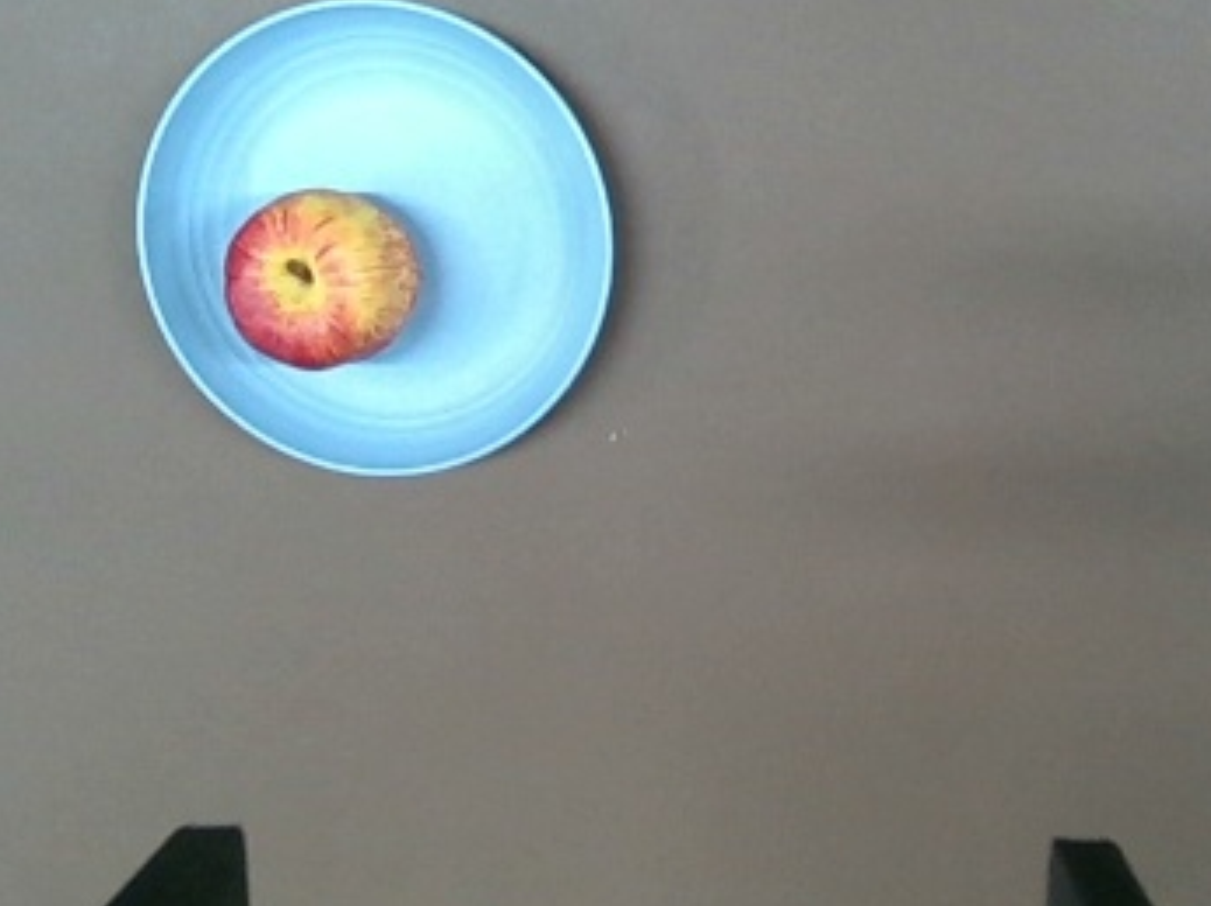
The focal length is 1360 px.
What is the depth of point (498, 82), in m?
0.558
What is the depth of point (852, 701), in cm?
63.1
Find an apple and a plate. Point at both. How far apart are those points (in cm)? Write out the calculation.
Apple: at (323, 267), depth ≈ 52.5 cm
Plate: at (386, 99), depth ≈ 56.9 cm
Offset across the image ≈ 7.6 cm
Depth offset = 56.9 - 52.5 = 4.4 cm
Total distance = sqrt(offset across the image^2 + depth offset^2) = sqrt(7.6^2 + 4.4^2) = 8.8 cm
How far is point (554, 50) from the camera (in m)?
0.568
